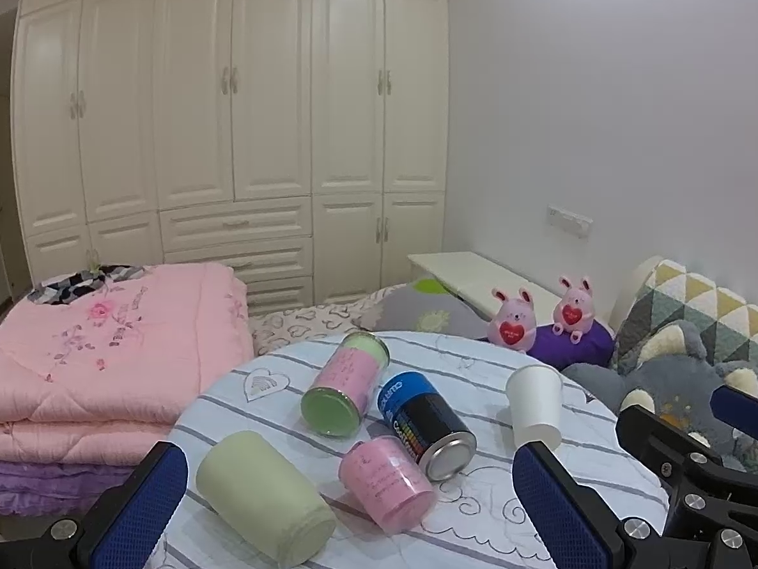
Q: Someone says the pink cup at 379,471 is farther from the camera than the wardrobe at 229,87. Are they right?
A: No.
Q: Suppose someone rolled the pink cup at 379,471 directly at the wardrobe at 229,87. Would it head toward the left or right of the photo?
A: Left.
Q: To centre the wardrobe at 229,87, which direction would be productive to pan, right or left?
A: Left.
Q: If the white paper cup at 535,388 and the pink cup at 379,471 swapped places, on which side of the pink cup at 379,471 would the white paper cup at 535,388 then be in the image, left or right?
A: Left.
Q: A person stands in front of the camera, facing it. Which of their hands, right or left, is farther from the white paper cup at 535,388?
A: Right.
